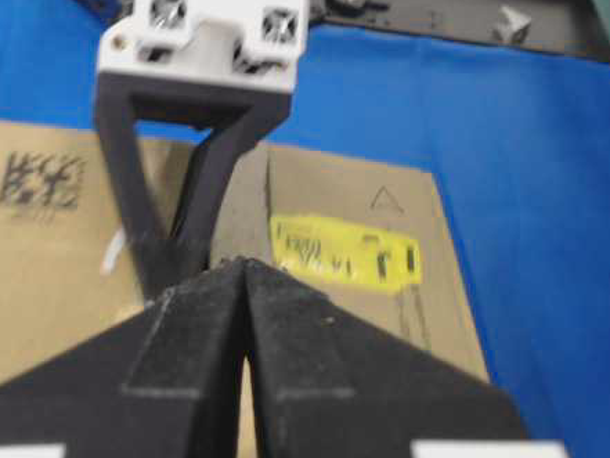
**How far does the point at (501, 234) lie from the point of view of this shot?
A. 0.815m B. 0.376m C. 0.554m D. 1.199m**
C

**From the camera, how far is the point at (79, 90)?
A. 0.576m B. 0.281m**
A

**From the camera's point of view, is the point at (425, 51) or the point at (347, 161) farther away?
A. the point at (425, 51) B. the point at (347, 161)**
A

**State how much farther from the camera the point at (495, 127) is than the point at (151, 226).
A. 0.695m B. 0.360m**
B

